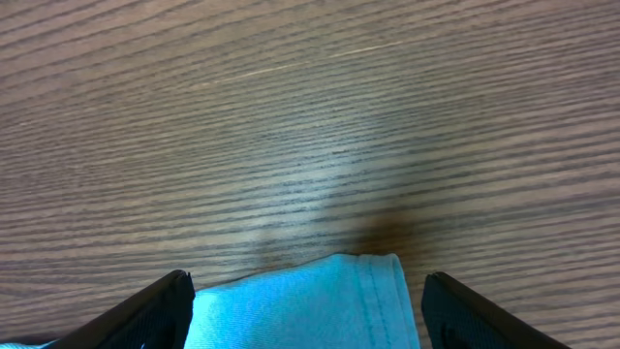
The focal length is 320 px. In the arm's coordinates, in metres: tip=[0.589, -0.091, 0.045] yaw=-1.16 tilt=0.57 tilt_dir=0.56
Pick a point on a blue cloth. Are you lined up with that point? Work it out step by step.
Blue cloth: pixel (330, 303)
Spot straight below the gripper: (317, 264)
Gap right in the image: about 0.006 m
Gap up in the image: about -0.017 m
Image right, in the arm's axes = (cos(yaw), sin(yaw)) = (cos(-1.16), sin(-1.16)) = (0.399, -0.917)
Image up, in the arm's axes = (-sin(yaw), cos(yaw)) = (0.917, 0.399)
Move = gap right * image right + gap up * image up = 0.006 * (0.399, -0.917) + (-0.017) * (0.917, 0.399) = (-0.013, -0.012) m
Goal = tip + move = (0.589, -0.091) + (-0.013, -0.012) = (0.576, -0.103) m
Distance to move = sqrt((-0.013)^2 + (-0.012)^2) = 0.018 m
Lined up (within 0.02 m)? 0.018 < 0.02, so yes
